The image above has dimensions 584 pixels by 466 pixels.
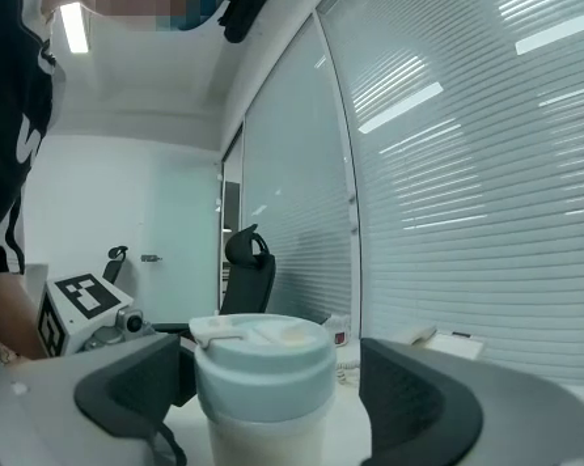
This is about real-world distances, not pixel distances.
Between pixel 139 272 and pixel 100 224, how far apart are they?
72.3 cm

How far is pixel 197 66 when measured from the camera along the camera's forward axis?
195.0cm

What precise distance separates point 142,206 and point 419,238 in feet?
8.147

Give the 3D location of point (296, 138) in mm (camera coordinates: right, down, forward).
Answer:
(30, -472, 947)

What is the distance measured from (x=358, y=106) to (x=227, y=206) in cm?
206.1

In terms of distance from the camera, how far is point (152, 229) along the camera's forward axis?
1914mm

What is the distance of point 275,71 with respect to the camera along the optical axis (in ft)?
3.959

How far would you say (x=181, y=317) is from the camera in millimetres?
1943

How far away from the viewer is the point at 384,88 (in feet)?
1.763

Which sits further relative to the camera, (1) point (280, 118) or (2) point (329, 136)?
(1) point (280, 118)

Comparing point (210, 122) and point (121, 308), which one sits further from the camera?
point (210, 122)

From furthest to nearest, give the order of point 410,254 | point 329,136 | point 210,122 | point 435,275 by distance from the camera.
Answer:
point 210,122 → point 329,136 → point 410,254 → point 435,275

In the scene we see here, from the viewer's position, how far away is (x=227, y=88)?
241.7 cm

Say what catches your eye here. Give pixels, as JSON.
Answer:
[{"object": "pale blue lid", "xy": [265, 378]}]

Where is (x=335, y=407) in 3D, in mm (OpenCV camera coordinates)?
(76, 266, 243)

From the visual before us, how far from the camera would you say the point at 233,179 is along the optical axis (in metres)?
2.487

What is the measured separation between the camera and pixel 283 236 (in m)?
0.993

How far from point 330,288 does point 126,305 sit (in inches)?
24.55
